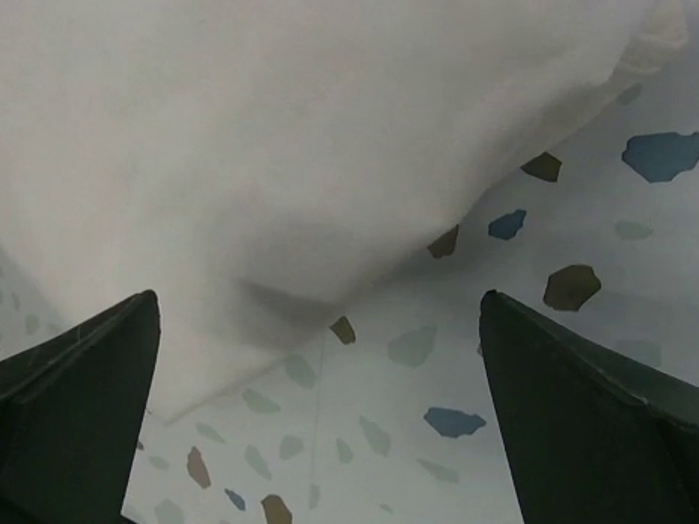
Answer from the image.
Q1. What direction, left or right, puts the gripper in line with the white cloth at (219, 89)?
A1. Left.

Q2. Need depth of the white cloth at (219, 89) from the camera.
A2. 15.5 cm.

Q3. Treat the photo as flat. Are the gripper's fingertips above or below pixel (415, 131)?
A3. Below.

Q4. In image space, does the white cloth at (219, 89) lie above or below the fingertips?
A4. Above.

